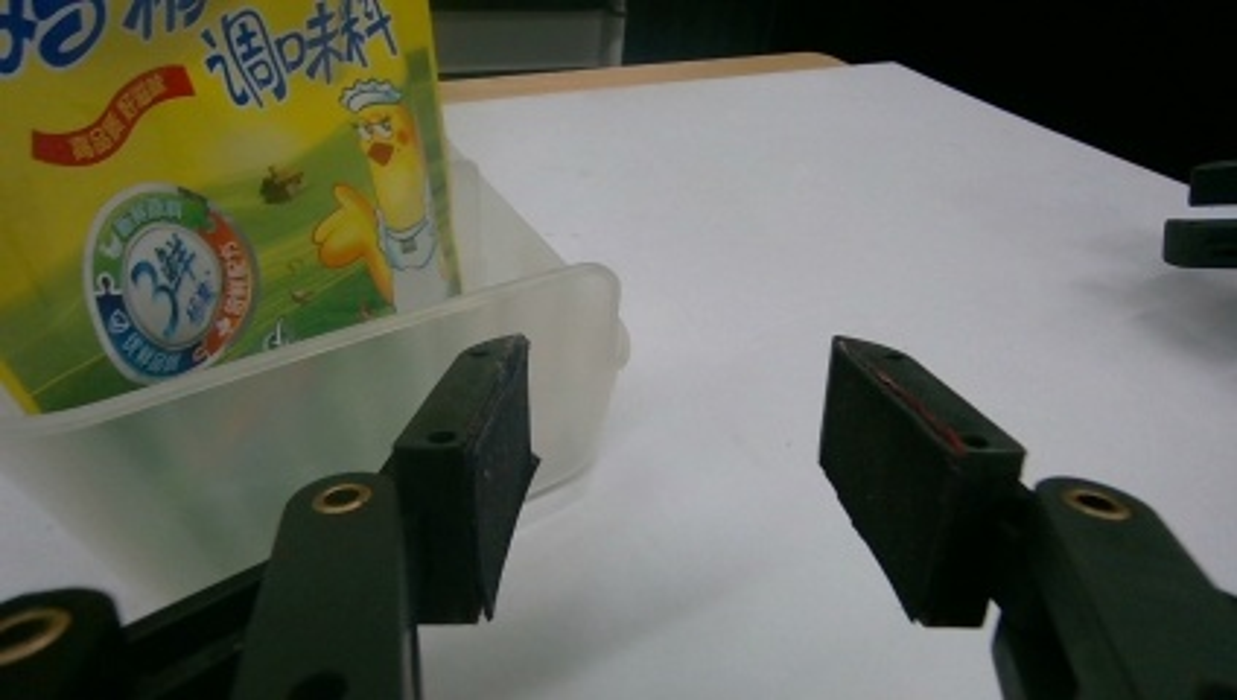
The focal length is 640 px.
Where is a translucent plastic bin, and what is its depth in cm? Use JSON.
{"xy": [164, 471], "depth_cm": 11.5}
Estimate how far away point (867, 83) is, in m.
0.569
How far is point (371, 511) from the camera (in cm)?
6.5
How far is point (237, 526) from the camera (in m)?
0.135
